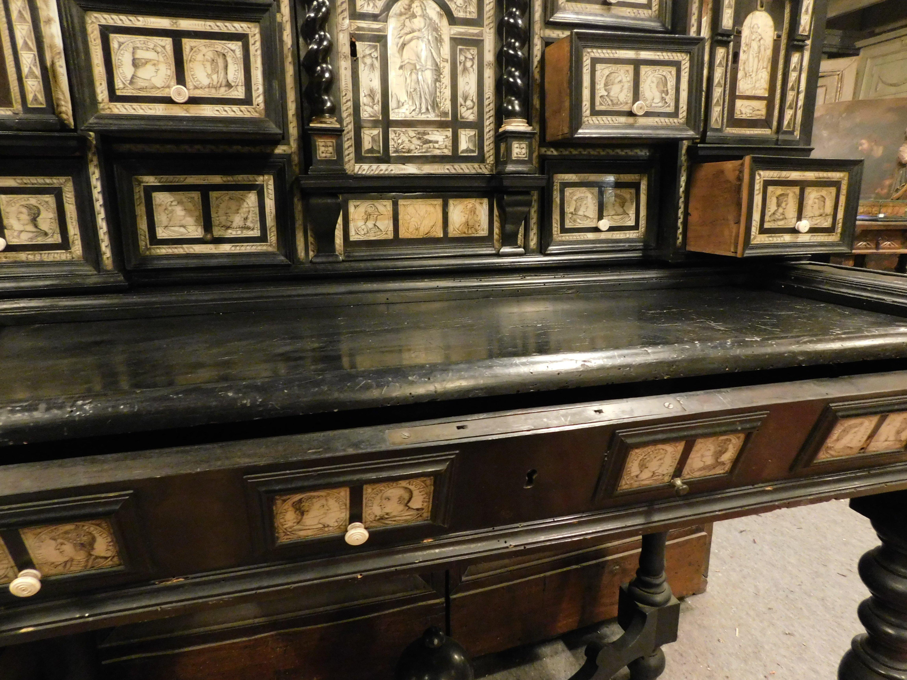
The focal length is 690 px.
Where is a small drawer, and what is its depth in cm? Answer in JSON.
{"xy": [774, 207], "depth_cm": 125.4}
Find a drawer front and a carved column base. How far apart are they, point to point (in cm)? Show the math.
Drawer front: pixel (623, 87), depth ≈ 122.1 cm
Carved column base: pixel (325, 147), depth ≈ 118.5 cm
Difference in the image plane ≈ 53.2 cm
Depth difference = 122.1 - 118.5 = 3.6 cm
Straight-line distance = sqrt(difference in the image plane^2 + depth difference^2) = sqrt(53.2^2 + 3.6^2) = 53.3 cm
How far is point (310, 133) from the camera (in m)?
1.175
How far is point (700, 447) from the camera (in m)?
0.897
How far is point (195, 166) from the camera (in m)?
1.161
